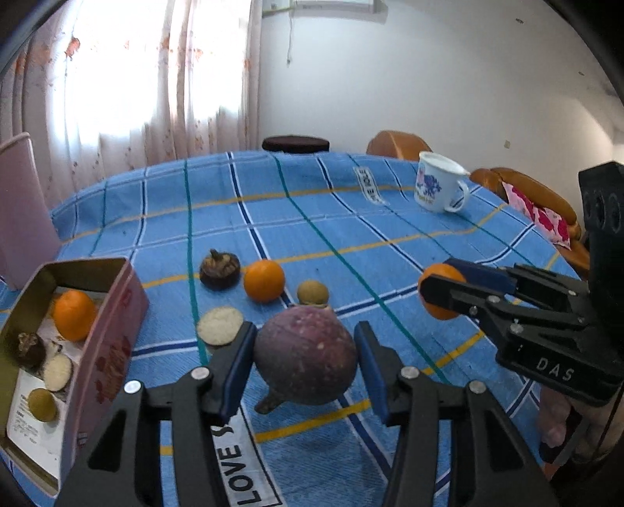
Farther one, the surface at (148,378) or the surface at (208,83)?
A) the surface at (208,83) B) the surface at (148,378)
A
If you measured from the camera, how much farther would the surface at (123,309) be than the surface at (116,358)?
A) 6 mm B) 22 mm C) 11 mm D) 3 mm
B
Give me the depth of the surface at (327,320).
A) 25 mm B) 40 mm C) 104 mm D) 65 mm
C
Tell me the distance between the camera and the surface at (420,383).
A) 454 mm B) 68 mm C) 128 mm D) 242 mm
B
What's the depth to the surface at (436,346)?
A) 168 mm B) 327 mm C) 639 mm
A
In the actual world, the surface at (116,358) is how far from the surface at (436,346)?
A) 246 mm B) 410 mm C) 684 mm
A
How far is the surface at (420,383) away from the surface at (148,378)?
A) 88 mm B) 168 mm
B
